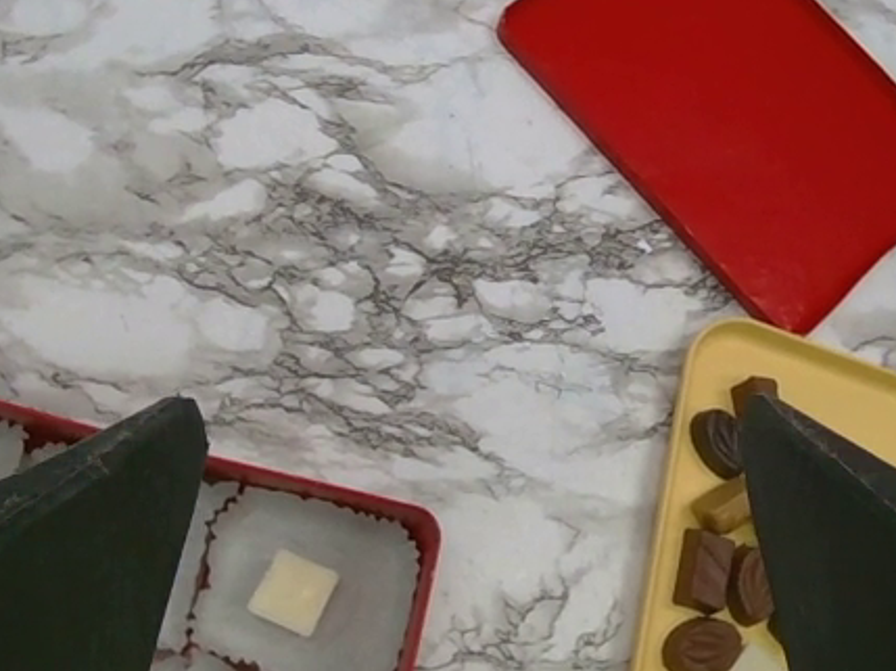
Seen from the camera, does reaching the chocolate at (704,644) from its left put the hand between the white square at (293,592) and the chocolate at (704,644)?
yes
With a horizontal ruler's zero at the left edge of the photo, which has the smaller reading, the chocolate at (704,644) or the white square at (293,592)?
the white square
